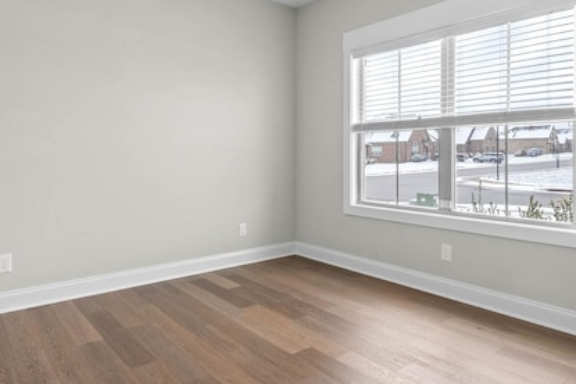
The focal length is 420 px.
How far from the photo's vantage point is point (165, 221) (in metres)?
3.62

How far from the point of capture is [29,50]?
2.79 meters

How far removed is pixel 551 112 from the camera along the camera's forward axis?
2705 mm

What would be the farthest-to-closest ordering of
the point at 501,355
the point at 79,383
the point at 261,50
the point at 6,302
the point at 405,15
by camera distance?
the point at 261,50 > the point at 405,15 > the point at 6,302 > the point at 501,355 > the point at 79,383

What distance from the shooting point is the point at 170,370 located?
218 cm

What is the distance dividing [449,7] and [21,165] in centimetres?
330

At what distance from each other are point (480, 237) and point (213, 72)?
2624mm

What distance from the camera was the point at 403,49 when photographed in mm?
3543

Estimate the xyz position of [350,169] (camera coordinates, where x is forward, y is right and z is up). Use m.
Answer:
(4.02, 0.58, 0.22)

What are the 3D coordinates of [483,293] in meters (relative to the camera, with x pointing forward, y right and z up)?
(3.09, 1.36, -0.70)

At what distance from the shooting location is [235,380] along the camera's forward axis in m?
2.10

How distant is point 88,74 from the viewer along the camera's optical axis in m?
3.06

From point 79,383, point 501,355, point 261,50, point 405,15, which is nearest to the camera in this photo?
point 79,383

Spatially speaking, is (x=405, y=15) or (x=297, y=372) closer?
(x=297, y=372)

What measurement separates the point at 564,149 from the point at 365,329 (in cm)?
169

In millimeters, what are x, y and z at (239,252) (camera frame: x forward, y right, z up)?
(4143, -482, -584)

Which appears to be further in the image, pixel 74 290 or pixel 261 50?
pixel 261 50

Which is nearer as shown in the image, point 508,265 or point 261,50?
point 508,265

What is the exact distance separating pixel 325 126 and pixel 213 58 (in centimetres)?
130

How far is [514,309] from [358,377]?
1401 mm

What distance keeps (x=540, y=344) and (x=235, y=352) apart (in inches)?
68.0

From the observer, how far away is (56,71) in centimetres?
292

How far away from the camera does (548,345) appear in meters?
2.53
